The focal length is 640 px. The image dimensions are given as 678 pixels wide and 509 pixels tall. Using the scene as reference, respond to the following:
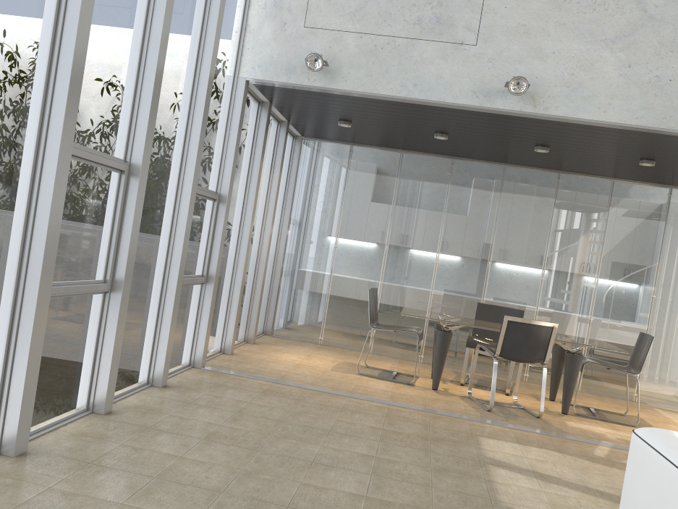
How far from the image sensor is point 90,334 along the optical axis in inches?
157

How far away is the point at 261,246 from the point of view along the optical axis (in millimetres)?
7697

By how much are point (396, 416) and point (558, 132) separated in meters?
3.06

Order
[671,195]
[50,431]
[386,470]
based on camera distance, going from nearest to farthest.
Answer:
[50,431] < [386,470] < [671,195]

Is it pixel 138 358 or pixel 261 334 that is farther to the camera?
pixel 261 334

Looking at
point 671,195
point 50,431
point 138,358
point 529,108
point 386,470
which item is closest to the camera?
point 50,431

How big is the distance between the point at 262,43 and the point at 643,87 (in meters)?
3.31

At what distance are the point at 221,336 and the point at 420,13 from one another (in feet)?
12.2

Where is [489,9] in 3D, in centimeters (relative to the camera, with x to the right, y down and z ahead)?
(130, -212, 559)

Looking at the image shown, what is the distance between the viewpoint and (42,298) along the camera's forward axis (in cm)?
320

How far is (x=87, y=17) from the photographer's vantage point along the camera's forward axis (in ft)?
10.6

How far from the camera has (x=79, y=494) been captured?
2872mm

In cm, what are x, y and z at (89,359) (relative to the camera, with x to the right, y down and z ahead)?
(-157, 66, 401)

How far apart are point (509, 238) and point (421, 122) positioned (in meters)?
2.42

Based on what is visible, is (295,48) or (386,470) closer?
(386,470)

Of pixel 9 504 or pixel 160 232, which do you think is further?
pixel 160 232

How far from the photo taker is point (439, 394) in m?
6.46

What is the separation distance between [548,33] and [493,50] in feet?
1.55

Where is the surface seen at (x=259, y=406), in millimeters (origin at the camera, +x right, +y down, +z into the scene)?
(-611, 1165, 4896)

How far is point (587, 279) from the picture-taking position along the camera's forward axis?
8.12 meters

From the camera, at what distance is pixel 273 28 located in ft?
19.2

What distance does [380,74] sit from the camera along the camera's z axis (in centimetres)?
571

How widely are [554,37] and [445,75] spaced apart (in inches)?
37.8
